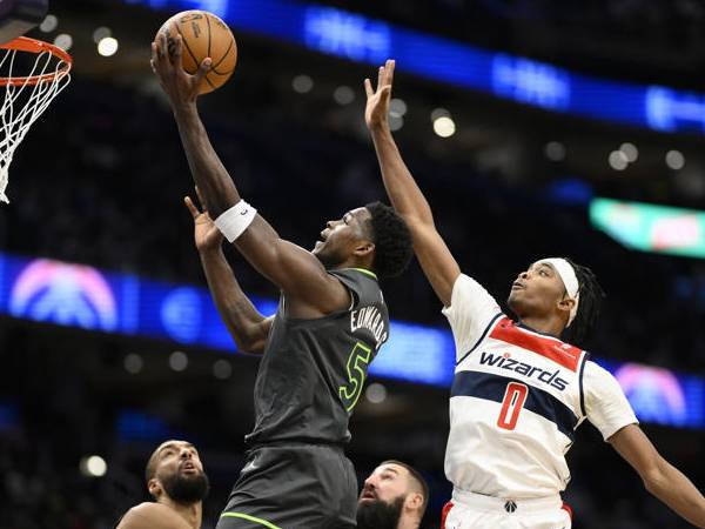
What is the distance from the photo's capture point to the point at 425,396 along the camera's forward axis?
42.3 m

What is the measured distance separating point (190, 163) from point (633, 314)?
127 feet

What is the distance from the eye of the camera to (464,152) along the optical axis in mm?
58125

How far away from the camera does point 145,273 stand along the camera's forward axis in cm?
3444

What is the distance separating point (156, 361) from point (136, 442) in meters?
1.48

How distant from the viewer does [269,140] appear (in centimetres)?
4350

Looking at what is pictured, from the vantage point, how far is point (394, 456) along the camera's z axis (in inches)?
1863

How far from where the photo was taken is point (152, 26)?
45.0 meters

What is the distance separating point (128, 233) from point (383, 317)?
25.8 meters

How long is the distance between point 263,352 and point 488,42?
137 feet

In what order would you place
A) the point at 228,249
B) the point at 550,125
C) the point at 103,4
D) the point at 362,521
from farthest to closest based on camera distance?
the point at 550,125, the point at 103,4, the point at 228,249, the point at 362,521

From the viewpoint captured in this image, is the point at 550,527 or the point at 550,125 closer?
the point at 550,527

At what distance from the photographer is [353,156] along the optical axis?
45344 millimetres

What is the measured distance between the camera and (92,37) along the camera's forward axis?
151 ft

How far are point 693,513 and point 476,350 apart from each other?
1.19m

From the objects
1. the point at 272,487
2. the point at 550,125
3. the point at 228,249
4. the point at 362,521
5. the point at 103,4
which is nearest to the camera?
the point at 272,487

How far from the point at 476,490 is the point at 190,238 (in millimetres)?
27580

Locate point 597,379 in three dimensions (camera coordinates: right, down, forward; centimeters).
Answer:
(98, 46, 1041)

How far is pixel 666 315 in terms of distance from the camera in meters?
48.4

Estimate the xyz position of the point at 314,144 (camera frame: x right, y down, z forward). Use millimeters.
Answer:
(-655, -2066, 44562)

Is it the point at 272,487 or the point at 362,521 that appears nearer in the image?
the point at 272,487

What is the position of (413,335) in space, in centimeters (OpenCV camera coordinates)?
(90, 106, 3884)
